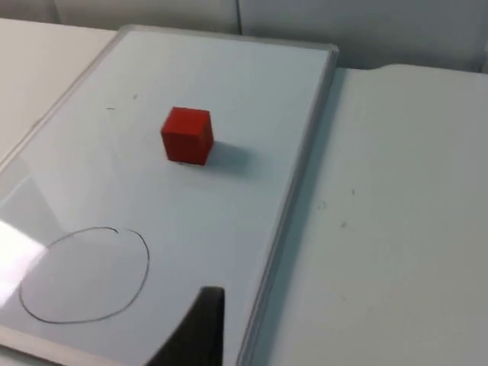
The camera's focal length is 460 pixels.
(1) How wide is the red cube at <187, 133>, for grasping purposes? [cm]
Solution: I'd say 7.0 cm.
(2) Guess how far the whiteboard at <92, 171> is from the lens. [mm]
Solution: About 603 mm from the camera.
